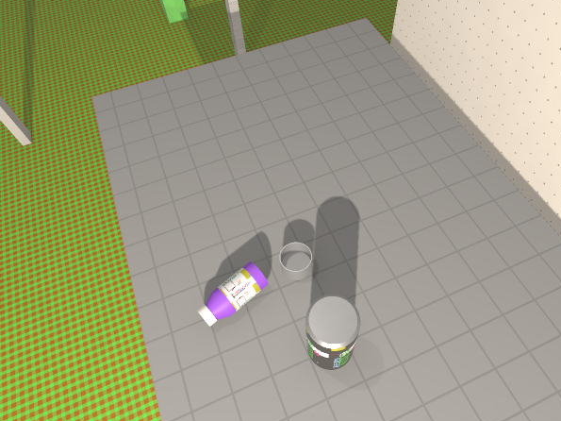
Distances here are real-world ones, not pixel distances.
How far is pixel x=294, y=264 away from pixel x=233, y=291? 0.111 m
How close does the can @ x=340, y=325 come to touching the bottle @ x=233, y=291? 0.094 m
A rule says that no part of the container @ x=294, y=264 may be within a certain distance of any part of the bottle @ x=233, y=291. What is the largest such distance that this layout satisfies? 0.032 m
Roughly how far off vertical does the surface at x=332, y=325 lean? 90 deg
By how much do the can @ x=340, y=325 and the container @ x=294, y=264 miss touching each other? 0.078 m
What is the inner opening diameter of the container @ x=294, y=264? 0.048 m
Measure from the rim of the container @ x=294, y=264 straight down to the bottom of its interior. 0.028 m
